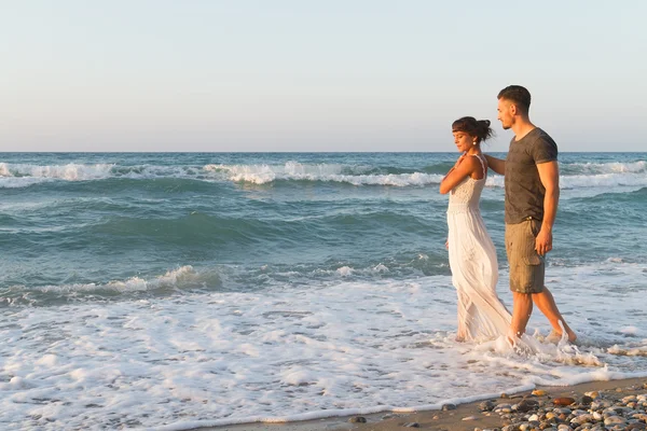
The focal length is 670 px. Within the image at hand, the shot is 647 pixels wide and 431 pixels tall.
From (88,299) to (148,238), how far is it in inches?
159

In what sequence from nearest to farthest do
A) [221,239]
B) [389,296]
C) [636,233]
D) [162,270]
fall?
[389,296]
[162,270]
[221,239]
[636,233]

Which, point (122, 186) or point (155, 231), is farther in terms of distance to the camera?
point (122, 186)

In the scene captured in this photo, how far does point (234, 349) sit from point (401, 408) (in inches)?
76.3

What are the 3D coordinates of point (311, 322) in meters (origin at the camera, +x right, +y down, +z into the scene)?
(-0.12, 1.06, 6.64)

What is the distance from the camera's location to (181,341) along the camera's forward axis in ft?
19.5

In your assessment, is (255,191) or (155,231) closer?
(155,231)

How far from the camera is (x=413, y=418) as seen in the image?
13.2ft

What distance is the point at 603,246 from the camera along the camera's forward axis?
12148 millimetres

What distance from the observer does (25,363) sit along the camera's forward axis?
5242 millimetres

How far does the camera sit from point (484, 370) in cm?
493

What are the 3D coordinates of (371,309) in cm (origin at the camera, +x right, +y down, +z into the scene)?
(52, 102, 726)

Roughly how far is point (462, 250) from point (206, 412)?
2.41 metres

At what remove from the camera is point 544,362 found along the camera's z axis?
5.11 metres

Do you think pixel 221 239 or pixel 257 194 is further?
pixel 257 194

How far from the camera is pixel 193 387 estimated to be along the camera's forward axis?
183 inches

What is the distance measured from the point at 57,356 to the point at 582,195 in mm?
21096

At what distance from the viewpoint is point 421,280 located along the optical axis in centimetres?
905

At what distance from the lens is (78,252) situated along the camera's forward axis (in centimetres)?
1059

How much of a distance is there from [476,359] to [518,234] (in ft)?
3.39

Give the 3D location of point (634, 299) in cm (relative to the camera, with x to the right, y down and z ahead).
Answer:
(354, 95, 763)

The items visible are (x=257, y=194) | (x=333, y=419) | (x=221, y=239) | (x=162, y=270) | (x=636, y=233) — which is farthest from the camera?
(x=257, y=194)

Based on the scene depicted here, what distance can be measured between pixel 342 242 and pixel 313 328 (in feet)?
19.2
